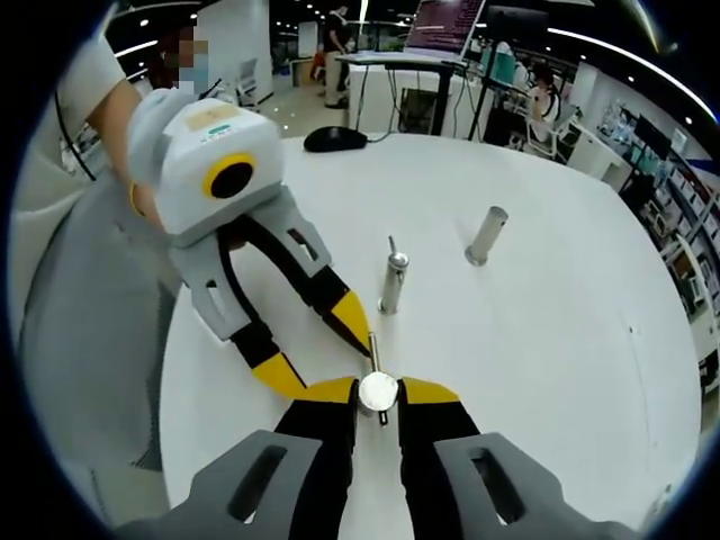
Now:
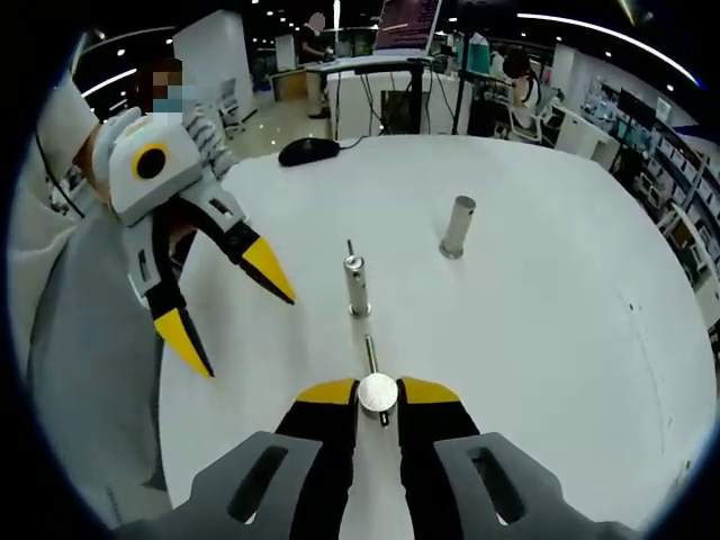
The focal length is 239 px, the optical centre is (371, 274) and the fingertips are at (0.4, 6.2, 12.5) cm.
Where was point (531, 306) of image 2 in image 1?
[544, 319]
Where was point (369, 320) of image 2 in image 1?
[396, 317]
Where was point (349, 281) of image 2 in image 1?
[388, 279]
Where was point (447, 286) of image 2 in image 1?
[469, 291]
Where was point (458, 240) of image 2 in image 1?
[484, 248]
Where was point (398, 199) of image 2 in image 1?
[426, 200]
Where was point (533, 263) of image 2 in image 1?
[549, 279]
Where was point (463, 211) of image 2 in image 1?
[495, 221]
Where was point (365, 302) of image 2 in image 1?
[395, 299]
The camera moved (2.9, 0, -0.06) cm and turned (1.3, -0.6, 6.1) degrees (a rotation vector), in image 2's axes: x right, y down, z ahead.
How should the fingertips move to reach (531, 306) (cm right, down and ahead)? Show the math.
Same point in image 1: (544, 319)
Lens distortion: too large to triangulate
Depth by eye ≈ 19.9 cm
Right of the camera ≈ 16.0 cm
Down from the camera ≈ 3.2 cm
From the fingertips = (right, down, depth) - fingertips = (16.0, 3.2, 19.9) - (0.4, 6.2, 12.5) = (15.6, -3.0, 7.4) cm
Would closing now pinch that exact spot? no
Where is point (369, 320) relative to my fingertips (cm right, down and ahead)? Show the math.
Same point in image 1: (396, 317)
Lens distortion: small
Corrected for the turn = (396, 317) rotated by (-1.3, 0.6, -6.1) degrees = (403, 320)
Disparity in x = 403 - 369 = 34 px
Pixels from centre = 403 - 371 = 32 px
Depth = (focal length · move right - pixels from centre · move ahead) / disparity = (239 · 2.9 - 32 · (-0.06)) / 34 = (693.1 - (-1.92)) / 34 = 695.02 / 34 = 20.4 cm
Right of the camera = (x - centre x) · depth / focal length = (369 - 371) · 20.4 / 239 = -0.2 cm
Down from the camera = (y - centre y) · depth / focal length = (320 - 274) · 20.4 / 239 = 3.9 cm
From the fingertips = (right, down, depth) - fingertips = (-0.2, 3.9, 20.4) - (0.4, 6.2, 12.5) = (-0.6, -2.3, 7.9) cm
Would closing now pinch that exact spot? no
